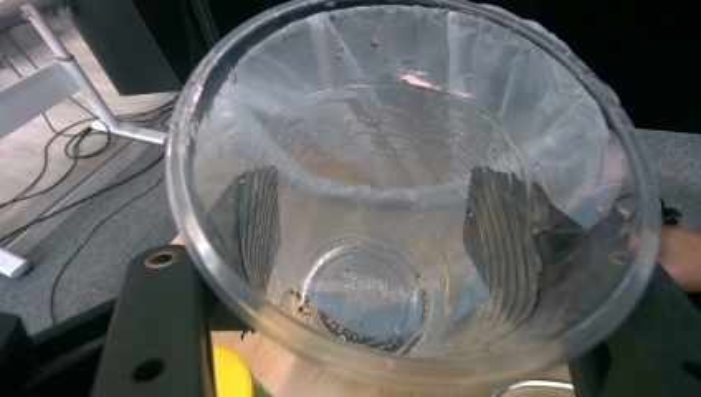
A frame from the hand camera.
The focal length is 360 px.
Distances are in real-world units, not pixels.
Input: how far between the spot at (x=314, y=376) and the spot at (x=101, y=263)
No need to be exact.
Output: 4 ft
Input: distance the spot at (x=70, y=250) and the spot at (x=185, y=78)
No need to be exact.
Output: 3 ft
Input: The spot at (x=101, y=263) vs the spot at (x=139, y=70): is the first one nearer the camera? (yes/no)
Output: yes
Input: What's the camera depth reading for the spot at (x=0, y=129)? No need to be exact.
Output: 5 ft
Input: Estimate depth: the spot at (x=119, y=65). No need to be exact.
Output: 6 ft
